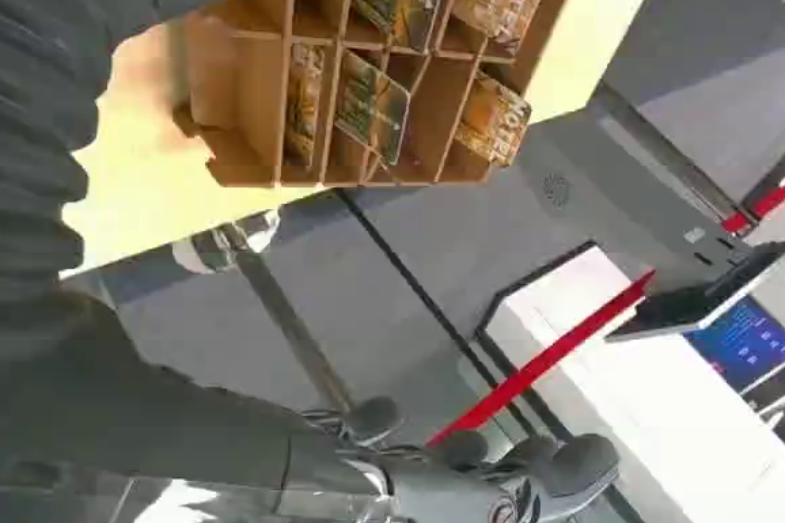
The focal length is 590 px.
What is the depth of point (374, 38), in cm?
30.6
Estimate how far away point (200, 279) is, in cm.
176.1
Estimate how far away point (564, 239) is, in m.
3.788
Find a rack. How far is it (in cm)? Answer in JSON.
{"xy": [295, 10], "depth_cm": 30.4}
